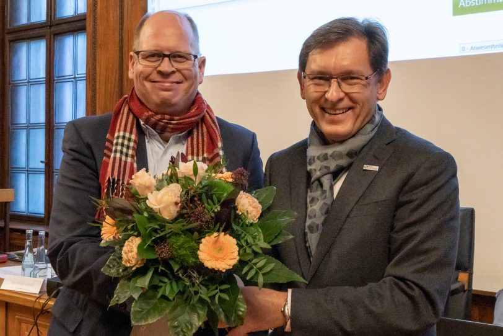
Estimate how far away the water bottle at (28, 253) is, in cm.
260.4
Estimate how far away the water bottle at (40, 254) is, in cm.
260.9
